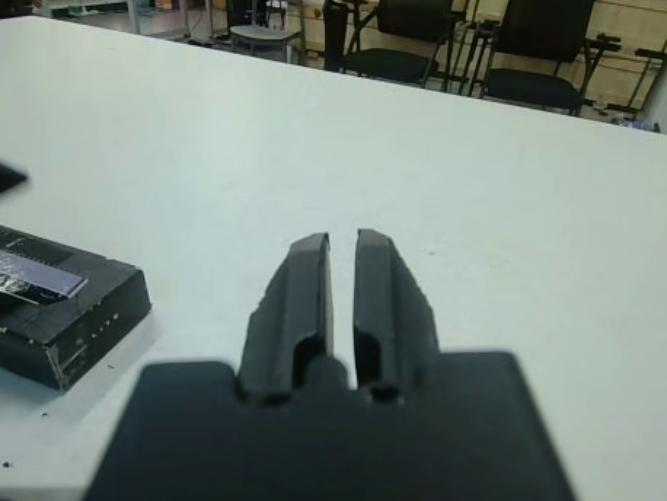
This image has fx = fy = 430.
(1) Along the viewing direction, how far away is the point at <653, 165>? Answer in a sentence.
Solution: The camera sees the point at <653, 165> at a depth of 18.6 inches.
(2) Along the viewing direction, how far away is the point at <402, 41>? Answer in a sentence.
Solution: The camera sees the point at <402, 41> at a depth of 107.1 inches.
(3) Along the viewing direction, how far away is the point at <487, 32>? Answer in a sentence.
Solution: The camera sees the point at <487, 32> at a depth of 96.0 inches.
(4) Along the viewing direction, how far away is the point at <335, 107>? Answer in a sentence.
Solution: The camera sees the point at <335, 107> at a depth of 21.8 inches.
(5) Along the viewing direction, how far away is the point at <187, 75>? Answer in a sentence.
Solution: The camera sees the point at <187, 75> at a depth of 24.6 inches.
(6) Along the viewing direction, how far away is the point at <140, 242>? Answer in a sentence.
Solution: The camera sees the point at <140, 242> at a depth of 10.3 inches.
